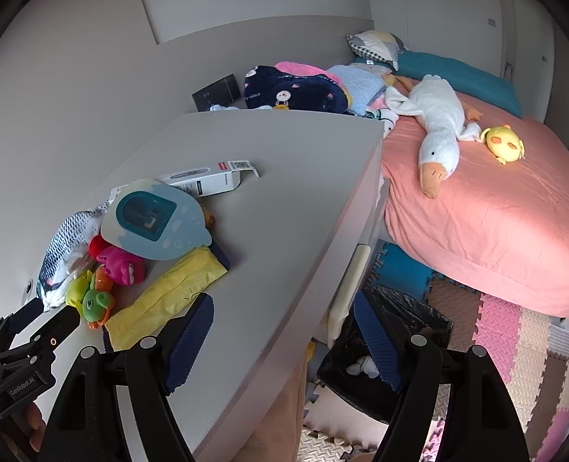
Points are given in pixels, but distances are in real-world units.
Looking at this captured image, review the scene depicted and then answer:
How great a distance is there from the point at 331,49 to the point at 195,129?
1.210 m

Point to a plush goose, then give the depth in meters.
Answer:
(437, 133), 0.587 meters

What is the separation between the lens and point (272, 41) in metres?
0.668

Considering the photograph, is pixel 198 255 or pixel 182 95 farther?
pixel 182 95

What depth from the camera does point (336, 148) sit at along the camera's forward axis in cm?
27.4

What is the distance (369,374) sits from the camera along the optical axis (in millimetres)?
638

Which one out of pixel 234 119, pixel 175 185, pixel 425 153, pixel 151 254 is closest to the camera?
pixel 151 254

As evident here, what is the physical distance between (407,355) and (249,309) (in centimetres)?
12.3

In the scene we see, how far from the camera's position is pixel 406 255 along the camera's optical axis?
37.64 inches

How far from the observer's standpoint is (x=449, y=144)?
21.36 inches

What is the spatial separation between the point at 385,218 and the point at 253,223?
2.277 feet

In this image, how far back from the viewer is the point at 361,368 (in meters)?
0.662

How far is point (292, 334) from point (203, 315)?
0.106m

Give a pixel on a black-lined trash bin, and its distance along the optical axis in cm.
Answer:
(426, 313), 60.1 cm

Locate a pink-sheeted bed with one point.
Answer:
(490,216)

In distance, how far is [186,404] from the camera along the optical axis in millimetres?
122

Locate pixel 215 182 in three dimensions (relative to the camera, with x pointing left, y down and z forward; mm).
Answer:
(75, -53, 239)

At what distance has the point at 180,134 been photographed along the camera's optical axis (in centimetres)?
41.8

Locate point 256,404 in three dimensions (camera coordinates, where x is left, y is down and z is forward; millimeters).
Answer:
(25, 155, 163)

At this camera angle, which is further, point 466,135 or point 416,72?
point 416,72
